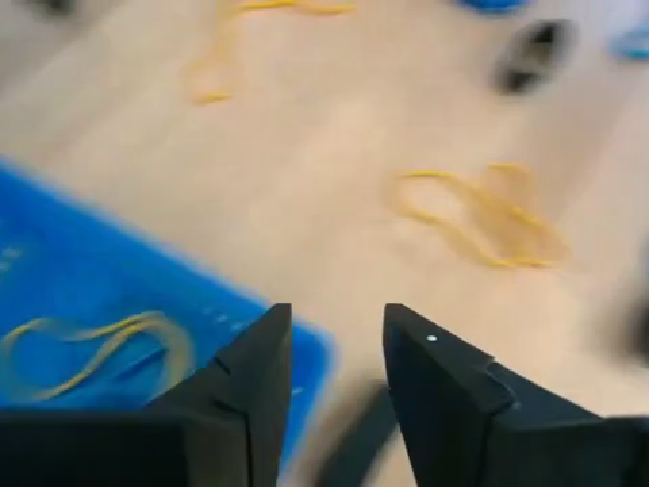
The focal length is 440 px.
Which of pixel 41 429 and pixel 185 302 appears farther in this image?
pixel 185 302

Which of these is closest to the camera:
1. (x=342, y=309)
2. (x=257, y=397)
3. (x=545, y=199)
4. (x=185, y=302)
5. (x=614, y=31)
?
(x=257, y=397)

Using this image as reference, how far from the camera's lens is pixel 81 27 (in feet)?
0.80

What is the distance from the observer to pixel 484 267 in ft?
0.80

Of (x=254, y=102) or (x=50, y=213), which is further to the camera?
(x=254, y=102)

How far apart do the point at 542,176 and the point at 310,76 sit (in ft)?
0.50

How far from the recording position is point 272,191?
234 millimetres

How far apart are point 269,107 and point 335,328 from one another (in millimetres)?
129

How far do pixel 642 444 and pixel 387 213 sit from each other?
20.9cm

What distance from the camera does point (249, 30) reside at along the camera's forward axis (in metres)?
0.26

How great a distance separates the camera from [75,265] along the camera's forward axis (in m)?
0.20

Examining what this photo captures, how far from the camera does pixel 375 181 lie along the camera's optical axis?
24.8cm

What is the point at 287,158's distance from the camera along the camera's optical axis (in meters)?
0.24

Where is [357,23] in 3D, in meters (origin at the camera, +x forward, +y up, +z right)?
(0.282, 0.141, 0.021)

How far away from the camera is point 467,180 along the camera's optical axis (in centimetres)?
26.0

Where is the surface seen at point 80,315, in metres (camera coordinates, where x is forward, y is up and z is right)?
(0.192, -0.033, -0.112)

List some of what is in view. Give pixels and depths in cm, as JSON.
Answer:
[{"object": "blue basket", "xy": [8, 325], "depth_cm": 18.5}]

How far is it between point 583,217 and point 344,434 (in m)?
0.19
